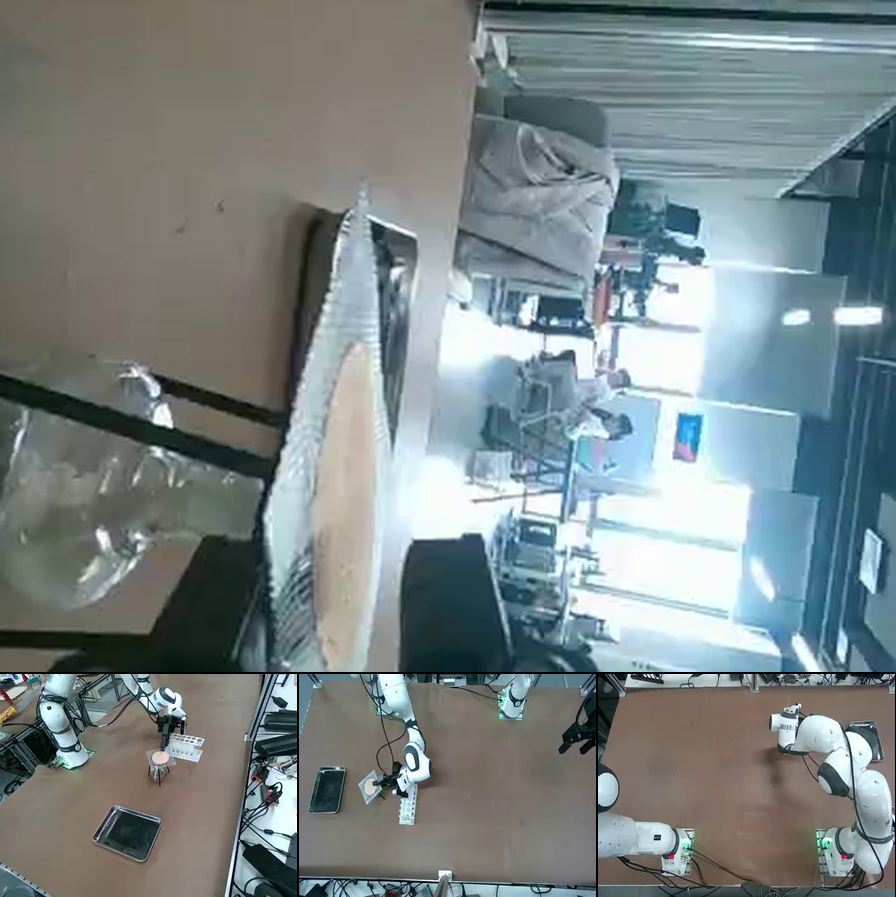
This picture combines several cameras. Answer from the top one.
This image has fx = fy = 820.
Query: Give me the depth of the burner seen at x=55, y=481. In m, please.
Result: Depth: 0.238 m.
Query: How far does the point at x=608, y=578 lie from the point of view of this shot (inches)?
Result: Roughly 241.8 in from the viewpoint.
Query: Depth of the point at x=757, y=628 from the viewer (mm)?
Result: The camera is 6001 mm from the point at x=757, y=628.
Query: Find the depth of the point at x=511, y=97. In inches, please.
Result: It's 71.1 in away.
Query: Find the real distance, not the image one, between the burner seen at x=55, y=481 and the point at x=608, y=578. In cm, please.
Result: Just about 629.3 cm.
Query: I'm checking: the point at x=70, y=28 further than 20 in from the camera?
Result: No
